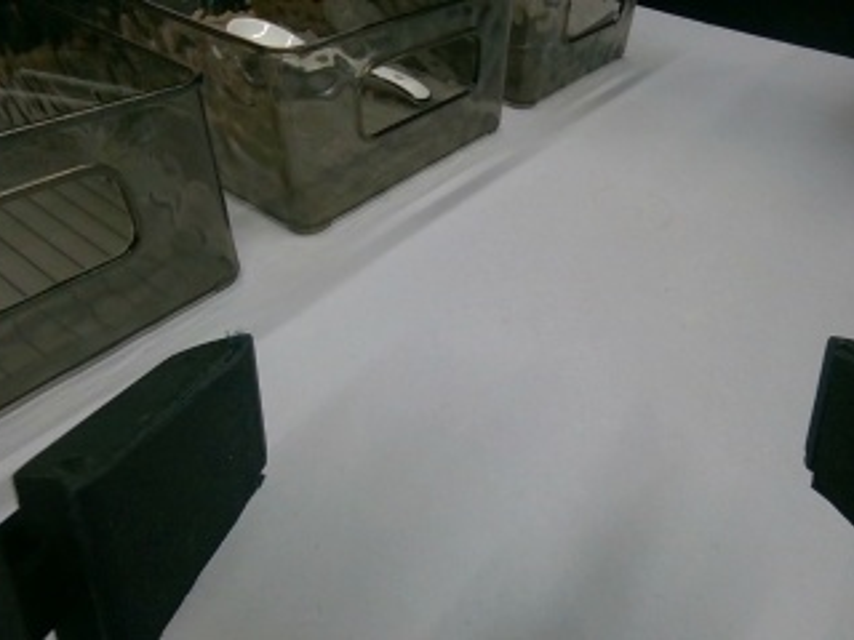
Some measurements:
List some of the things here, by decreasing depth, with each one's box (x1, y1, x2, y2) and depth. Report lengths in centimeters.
1. white plastic spoon: [227, 16, 432, 101]; 36.0 cm
2. transparent gray plastic bin: [504, 0, 635, 107]; 34.9 cm
3. transparent gray plastic bin: [96, 0, 510, 232]; 34.7 cm

